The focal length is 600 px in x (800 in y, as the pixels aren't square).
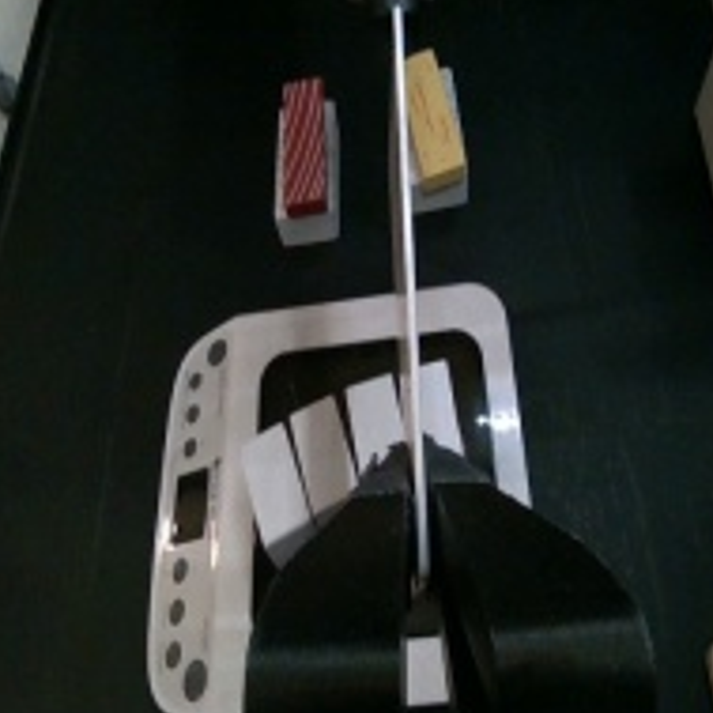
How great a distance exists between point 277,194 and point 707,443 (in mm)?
271

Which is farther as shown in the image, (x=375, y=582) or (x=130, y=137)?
(x=130, y=137)

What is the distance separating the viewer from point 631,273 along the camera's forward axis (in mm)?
344

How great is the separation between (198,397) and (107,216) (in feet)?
0.540

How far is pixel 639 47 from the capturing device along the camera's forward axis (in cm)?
41.6

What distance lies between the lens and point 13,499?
1.160 feet

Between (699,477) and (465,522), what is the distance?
9.89 inches

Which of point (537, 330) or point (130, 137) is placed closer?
point (537, 330)

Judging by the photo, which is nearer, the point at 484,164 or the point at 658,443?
the point at 658,443

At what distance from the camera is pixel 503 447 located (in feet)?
0.924

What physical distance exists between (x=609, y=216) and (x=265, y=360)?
0.219 meters

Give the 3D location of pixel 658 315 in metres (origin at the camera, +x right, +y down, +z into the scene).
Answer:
(0.172, -0.018, 0.330)

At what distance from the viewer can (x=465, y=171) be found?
0.367 m

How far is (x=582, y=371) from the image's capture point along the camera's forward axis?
324 millimetres

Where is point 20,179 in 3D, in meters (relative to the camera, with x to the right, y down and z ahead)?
(-0.255, -0.100, 0.467)

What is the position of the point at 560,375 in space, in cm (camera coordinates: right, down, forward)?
(11.3, 0.8, 32.5)

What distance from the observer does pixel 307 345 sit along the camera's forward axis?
0.323 meters

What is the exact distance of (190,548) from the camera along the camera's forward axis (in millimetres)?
296

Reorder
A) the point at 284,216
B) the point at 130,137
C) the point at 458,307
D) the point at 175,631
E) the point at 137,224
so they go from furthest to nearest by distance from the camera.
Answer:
1. the point at 130,137
2. the point at 137,224
3. the point at 284,216
4. the point at 458,307
5. the point at 175,631

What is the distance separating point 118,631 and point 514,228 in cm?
28.7

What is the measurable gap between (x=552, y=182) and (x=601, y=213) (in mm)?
35

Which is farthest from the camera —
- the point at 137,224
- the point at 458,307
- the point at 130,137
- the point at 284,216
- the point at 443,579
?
the point at 130,137

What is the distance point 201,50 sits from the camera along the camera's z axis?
49.4 centimetres
